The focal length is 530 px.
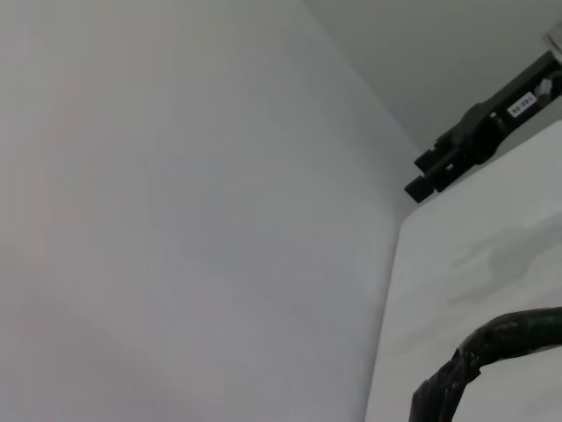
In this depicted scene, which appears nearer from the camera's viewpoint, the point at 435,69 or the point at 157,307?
the point at 157,307

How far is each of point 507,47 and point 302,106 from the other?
329mm

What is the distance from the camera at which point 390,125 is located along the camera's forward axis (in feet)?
2.95

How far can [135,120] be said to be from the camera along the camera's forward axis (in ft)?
1.56

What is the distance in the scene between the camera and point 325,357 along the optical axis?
51.9 centimetres

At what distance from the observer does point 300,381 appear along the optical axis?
47.7 cm

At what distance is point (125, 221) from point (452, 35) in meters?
0.61

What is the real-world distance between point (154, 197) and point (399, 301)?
12.78 inches

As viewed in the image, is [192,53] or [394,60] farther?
[394,60]

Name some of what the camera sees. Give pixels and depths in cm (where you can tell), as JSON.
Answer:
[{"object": "black bracket", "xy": [479, 131], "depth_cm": 47.8}, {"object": "handle", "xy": [493, 352]}]

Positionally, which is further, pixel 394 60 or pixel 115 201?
pixel 394 60

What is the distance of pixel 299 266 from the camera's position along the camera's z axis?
55.8 cm

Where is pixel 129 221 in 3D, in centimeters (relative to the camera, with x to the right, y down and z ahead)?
(-11.3, 0.6, 41.7)

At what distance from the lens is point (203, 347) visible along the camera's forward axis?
41.2 centimetres

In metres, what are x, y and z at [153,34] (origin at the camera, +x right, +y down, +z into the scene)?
(-0.124, -0.182, 0.549)

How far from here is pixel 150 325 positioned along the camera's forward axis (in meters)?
0.39

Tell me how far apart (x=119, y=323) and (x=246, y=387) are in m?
0.12

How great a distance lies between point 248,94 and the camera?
639 millimetres
